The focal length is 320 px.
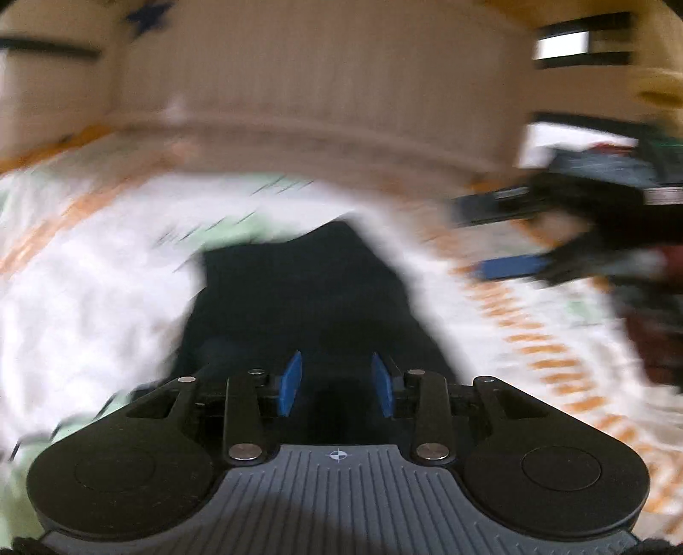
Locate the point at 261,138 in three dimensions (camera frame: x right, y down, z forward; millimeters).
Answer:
(-301, -581, 1133)

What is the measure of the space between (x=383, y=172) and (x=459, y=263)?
0.71 meters

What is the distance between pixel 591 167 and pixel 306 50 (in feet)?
4.14

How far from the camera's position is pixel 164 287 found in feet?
1.11

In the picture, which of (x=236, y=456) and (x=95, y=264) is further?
(x=95, y=264)

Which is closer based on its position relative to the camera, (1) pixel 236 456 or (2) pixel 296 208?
(1) pixel 236 456

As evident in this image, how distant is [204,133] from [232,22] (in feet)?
1.62

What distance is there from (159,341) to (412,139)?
119.8 centimetres

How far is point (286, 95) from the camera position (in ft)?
3.50

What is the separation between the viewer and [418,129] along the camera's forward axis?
116.3 cm

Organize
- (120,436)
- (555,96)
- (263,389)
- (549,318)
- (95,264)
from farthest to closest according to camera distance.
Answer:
(555,96) → (549,318) → (95,264) → (263,389) → (120,436)

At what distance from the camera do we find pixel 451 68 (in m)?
1.04

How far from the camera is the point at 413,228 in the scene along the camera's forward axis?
0.73m

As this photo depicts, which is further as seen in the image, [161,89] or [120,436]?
[161,89]

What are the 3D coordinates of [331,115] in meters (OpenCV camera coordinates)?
(-0.025, -0.670, 1.120)

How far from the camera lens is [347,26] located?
944 millimetres

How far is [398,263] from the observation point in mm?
545

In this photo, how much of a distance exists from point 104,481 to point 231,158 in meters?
1.20

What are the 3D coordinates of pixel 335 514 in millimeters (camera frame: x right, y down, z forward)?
(0, 39, 44)

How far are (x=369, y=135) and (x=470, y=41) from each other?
663 millimetres

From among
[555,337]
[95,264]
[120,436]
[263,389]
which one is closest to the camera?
[120,436]

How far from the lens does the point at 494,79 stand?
1.05m

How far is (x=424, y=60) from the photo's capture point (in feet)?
3.36
